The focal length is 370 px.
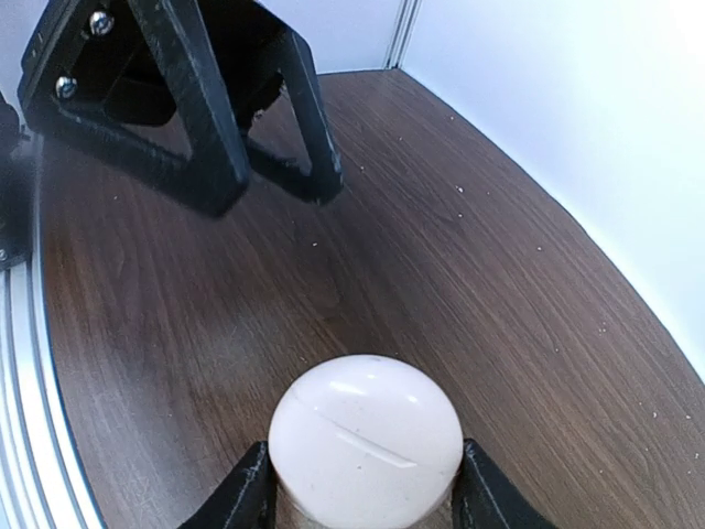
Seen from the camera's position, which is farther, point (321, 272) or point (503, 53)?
point (503, 53)

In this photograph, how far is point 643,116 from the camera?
1.331 ft

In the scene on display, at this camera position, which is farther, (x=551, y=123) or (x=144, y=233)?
(x=551, y=123)

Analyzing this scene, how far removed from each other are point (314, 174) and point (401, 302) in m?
0.249

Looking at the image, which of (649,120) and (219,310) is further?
(649,120)

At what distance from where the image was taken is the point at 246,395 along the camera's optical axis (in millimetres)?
282

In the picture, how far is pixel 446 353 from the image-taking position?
0.346m

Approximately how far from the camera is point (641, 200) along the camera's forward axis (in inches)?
17.78

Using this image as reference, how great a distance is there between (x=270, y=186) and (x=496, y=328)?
0.994 feet

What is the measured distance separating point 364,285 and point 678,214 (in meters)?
0.477

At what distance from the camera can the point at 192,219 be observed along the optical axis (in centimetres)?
37.6

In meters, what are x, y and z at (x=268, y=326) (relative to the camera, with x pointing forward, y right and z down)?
(0.324, -0.080, 0.058)

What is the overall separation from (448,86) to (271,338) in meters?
0.619

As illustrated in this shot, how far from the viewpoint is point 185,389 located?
0.271 metres

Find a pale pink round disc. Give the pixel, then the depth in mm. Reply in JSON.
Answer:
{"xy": [365, 439], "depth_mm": 77}

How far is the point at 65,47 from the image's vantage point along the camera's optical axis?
69 millimetres

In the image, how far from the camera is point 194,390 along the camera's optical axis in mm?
273

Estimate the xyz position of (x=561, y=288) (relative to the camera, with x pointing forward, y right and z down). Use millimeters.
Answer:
(437, 265, 34)
